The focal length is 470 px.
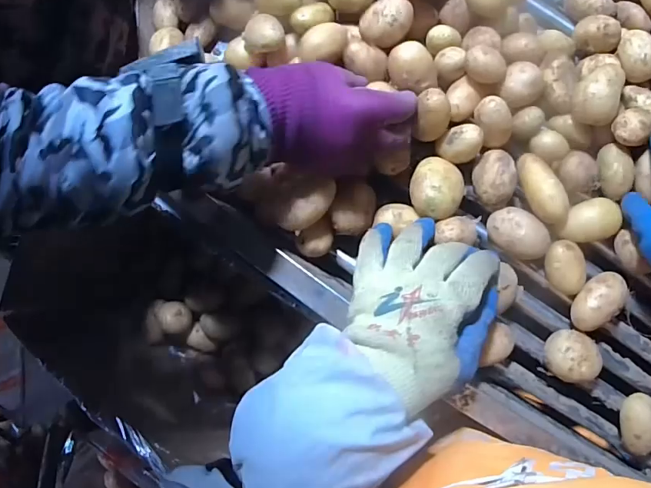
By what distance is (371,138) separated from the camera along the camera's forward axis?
358 millimetres

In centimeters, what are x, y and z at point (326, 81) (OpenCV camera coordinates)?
(-0.2, -11.9, 33.5)

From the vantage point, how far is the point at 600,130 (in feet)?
1.275

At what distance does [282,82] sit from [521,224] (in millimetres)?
233

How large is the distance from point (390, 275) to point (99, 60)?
0.344m

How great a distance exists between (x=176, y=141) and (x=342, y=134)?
12.1 centimetres

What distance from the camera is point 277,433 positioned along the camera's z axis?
297 millimetres

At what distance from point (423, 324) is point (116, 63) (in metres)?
0.396

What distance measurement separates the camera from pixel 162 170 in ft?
0.981

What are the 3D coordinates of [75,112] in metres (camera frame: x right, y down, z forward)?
(-0.160, -0.078, 0.258)

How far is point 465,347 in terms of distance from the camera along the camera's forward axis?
0.328 meters

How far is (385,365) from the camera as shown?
31.0cm

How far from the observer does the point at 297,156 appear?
1.162 feet

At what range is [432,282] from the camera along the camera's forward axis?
0.330m

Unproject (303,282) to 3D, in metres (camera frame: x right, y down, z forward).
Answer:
(-0.019, 0.032, 0.404)

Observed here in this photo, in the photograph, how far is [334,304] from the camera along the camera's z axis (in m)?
0.397
